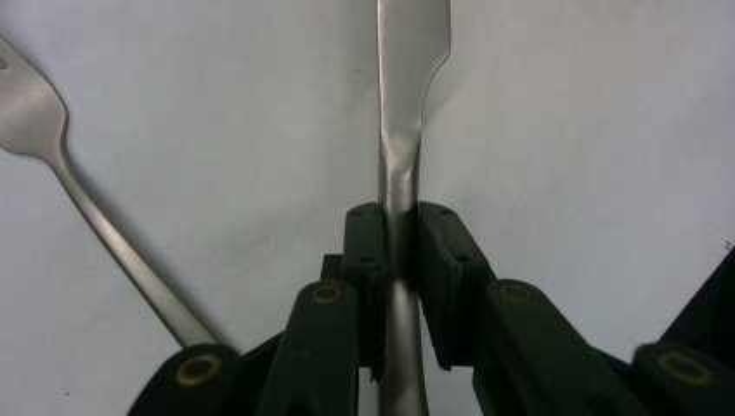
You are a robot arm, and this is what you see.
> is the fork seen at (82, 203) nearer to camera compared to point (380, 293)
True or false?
false
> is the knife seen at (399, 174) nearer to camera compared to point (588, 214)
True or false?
true
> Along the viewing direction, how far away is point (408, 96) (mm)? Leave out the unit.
88
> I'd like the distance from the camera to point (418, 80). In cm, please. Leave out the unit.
8.8
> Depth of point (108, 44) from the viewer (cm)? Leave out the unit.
11.9
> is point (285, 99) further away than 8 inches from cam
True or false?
false
